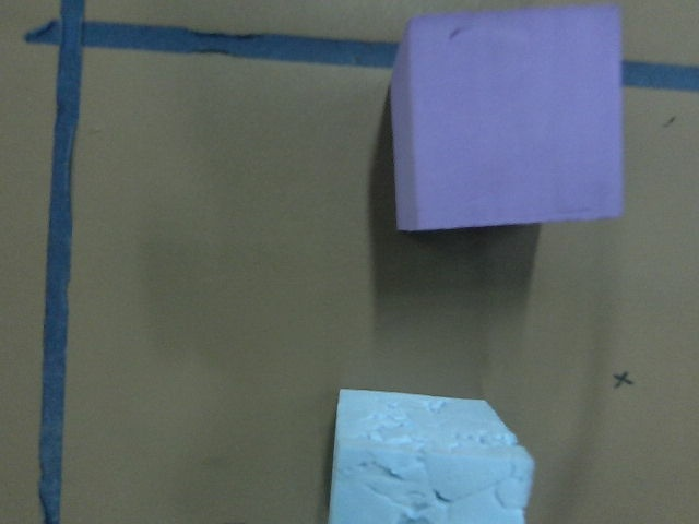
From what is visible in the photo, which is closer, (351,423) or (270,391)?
(351,423)

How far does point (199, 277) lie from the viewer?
225 millimetres

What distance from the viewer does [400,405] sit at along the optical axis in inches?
8.20

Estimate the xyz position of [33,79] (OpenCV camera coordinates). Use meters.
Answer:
(-0.138, -0.079, 0.219)

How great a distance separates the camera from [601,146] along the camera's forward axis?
15.9 centimetres

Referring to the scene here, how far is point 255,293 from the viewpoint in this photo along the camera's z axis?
0.226m

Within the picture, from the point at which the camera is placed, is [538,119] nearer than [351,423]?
Yes

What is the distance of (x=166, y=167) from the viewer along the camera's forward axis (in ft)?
0.728

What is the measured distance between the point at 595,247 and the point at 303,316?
135 mm

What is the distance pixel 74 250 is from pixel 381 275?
13.6 centimetres

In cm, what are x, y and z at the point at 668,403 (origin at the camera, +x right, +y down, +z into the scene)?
(14.6, 6.6, 23.1)

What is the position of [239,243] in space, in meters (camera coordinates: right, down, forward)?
(-0.049, -0.007, 0.224)

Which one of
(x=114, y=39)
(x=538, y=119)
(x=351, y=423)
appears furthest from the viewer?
(x=114, y=39)

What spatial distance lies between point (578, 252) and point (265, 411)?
0.158 m

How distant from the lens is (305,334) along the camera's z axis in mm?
228

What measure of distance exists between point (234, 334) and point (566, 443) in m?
0.159

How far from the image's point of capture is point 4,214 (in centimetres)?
22.3

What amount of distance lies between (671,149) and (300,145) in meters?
0.164

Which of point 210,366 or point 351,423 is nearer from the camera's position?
point 351,423

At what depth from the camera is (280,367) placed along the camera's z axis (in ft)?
0.750

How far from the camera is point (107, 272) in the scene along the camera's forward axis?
0.737 feet

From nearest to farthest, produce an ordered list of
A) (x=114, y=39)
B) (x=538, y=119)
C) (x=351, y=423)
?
1. (x=538, y=119)
2. (x=351, y=423)
3. (x=114, y=39)

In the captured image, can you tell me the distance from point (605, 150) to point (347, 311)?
0.121 metres
